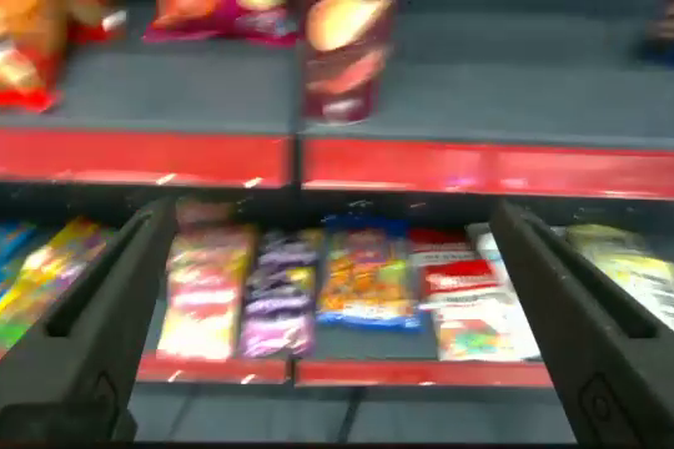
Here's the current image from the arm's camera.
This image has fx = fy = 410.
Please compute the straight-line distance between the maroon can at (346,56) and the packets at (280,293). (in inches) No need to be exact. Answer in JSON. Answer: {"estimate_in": 18}
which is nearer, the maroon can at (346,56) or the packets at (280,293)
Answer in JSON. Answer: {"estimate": "maroon can"}
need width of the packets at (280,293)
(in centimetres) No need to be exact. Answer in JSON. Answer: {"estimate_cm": 12}
